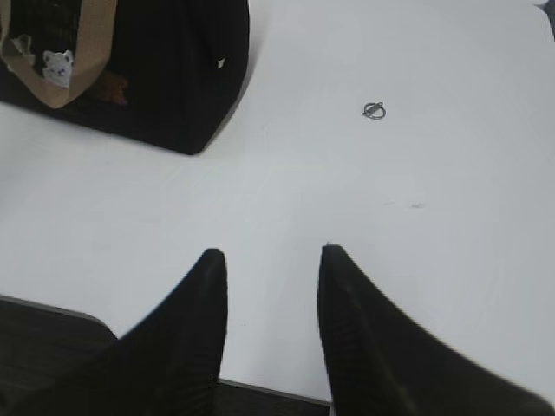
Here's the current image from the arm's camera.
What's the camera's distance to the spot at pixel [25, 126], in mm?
418

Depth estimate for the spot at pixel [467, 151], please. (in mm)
427

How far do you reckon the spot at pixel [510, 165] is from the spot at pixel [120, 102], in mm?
373

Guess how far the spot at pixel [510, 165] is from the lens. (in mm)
419

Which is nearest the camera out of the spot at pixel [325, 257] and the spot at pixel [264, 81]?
spot at pixel [325, 257]

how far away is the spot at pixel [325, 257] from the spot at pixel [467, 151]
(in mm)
367

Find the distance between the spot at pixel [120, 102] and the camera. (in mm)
383

